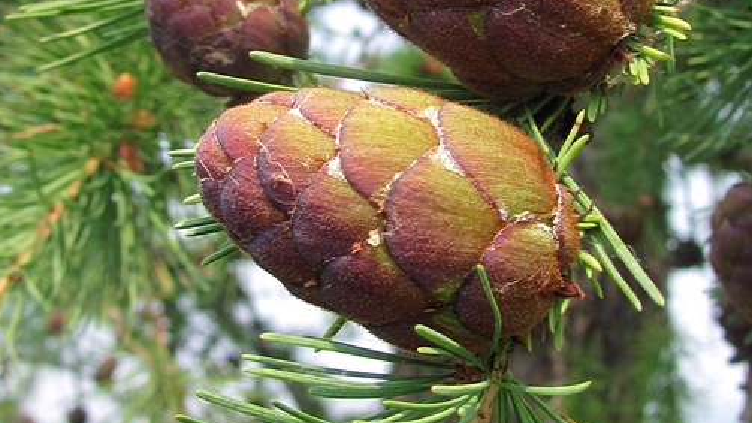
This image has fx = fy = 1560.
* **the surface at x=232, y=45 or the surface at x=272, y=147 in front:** The surface at x=272, y=147
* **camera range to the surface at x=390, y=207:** 5.9 in
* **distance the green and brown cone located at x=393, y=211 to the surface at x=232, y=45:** 2.4 in
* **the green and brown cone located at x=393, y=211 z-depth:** 5.8 in
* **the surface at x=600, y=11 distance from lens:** 6.2 in
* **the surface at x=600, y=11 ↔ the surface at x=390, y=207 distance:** 1.2 in
